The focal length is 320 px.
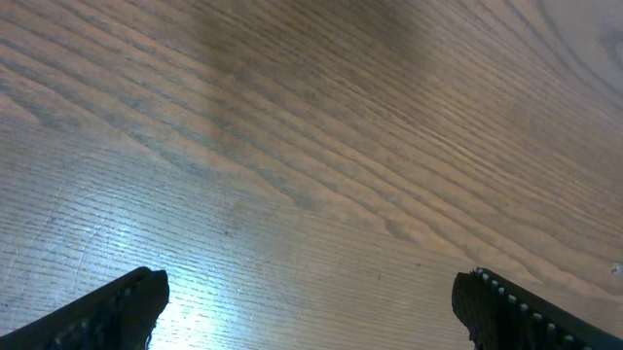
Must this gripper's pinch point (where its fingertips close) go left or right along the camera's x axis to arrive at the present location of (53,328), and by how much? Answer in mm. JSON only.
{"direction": "left", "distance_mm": 49}

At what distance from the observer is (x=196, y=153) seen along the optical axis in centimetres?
20.8

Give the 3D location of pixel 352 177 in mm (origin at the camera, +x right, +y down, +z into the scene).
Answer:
(30, 1, 245)

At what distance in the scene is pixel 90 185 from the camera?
0.19 metres

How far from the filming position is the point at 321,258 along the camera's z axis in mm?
248

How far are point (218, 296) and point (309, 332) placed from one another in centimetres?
8.1

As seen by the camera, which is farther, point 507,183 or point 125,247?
point 507,183

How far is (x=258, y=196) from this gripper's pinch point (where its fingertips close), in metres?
0.14

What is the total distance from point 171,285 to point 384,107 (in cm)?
20.2

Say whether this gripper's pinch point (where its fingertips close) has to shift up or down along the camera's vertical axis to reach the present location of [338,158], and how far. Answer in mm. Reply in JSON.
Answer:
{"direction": "up", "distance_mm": 46}

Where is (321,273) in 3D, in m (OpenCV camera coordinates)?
(0.006, 0.078, 0.251)

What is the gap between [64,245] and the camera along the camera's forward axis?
195 millimetres

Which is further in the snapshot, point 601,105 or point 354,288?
point 601,105

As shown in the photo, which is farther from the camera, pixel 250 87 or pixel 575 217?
pixel 575 217

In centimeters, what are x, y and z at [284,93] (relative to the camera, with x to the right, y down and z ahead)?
(-2.0, -5.7, 21.9)

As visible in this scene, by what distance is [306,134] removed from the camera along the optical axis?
0.23 metres

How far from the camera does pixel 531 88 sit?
0.930ft

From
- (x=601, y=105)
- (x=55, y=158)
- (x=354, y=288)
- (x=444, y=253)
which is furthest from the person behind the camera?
(x=601, y=105)

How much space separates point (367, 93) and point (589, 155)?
258 millimetres

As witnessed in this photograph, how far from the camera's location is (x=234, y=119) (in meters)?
0.21

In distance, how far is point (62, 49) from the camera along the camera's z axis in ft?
0.58

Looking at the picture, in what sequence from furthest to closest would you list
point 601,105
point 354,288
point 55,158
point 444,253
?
point 601,105
point 444,253
point 354,288
point 55,158

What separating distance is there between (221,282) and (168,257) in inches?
1.61

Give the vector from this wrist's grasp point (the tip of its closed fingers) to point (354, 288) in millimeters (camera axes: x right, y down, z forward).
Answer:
(35, 60, 167)

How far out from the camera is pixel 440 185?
271 millimetres

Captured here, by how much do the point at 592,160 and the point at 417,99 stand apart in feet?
0.73

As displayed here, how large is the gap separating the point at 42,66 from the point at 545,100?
386 millimetres
